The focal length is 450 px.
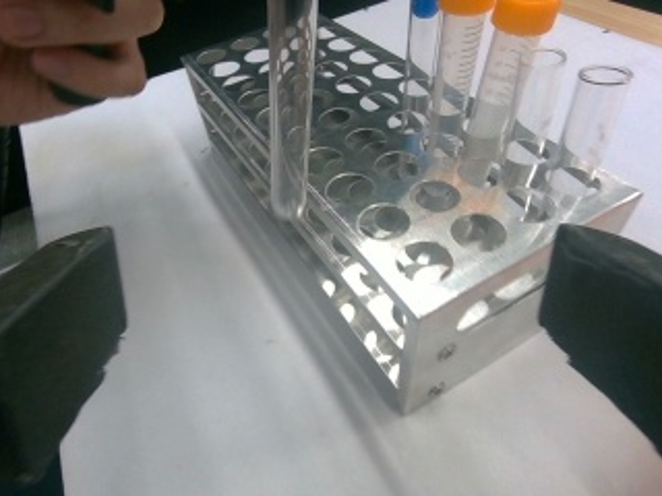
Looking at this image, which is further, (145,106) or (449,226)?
(145,106)

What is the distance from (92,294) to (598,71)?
0.17m

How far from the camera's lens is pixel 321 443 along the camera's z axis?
7.38 inches

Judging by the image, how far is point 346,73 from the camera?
247mm

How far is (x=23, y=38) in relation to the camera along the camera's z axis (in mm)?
161

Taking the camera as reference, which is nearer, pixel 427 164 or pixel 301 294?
pixel 427 164

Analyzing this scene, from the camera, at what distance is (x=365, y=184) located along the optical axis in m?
0.18

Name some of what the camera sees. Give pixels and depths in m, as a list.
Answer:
- metal rack (524, 257): 0.153 m

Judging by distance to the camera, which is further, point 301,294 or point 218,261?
point 218,261

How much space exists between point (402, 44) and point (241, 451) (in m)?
0.38

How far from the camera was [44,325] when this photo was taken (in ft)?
0.21

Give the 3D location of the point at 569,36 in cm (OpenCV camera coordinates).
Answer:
(21.0, -18.8, 41.0)

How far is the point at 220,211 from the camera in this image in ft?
0.95

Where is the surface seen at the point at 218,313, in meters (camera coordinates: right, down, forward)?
(-0.060, 0.035, 0.236)

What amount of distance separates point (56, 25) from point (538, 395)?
24.3 cm

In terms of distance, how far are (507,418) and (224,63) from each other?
0.24 m

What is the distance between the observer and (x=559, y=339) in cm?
8.8

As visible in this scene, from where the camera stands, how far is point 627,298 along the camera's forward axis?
7.3 cm
